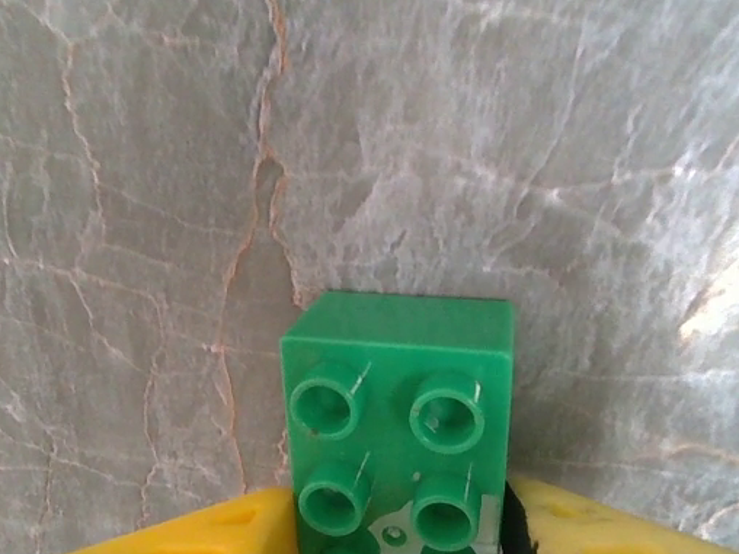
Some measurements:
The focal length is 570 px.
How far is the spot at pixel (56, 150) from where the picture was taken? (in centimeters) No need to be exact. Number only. 10
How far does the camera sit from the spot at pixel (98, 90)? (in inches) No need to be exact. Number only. 4
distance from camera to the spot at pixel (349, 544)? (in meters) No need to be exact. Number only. 0.09
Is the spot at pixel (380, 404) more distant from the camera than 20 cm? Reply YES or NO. NO
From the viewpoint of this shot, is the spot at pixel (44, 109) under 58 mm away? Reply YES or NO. NO
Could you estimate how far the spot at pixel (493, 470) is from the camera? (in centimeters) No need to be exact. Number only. 8
